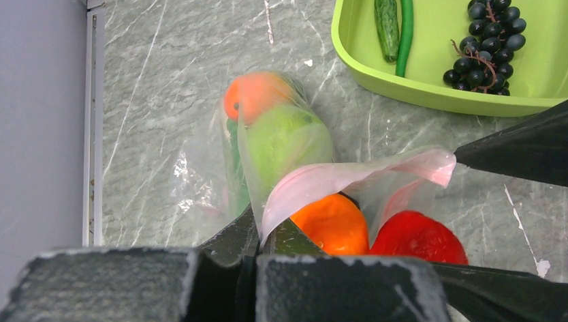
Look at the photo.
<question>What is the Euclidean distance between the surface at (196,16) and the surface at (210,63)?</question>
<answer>9.6 centimetres.</answer>
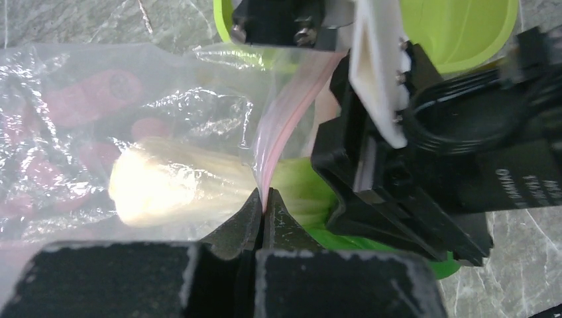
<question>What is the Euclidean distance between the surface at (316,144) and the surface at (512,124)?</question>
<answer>6.3 centimetres.</answer>
